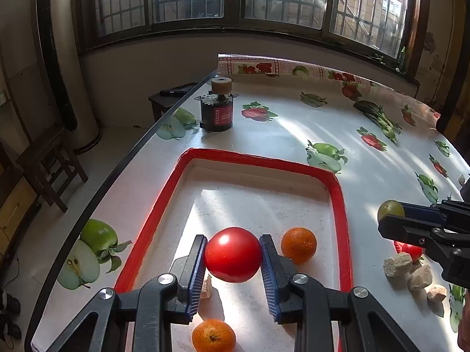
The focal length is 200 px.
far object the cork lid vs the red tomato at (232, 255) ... the cork lid
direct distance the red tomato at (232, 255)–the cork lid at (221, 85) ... 11 inches
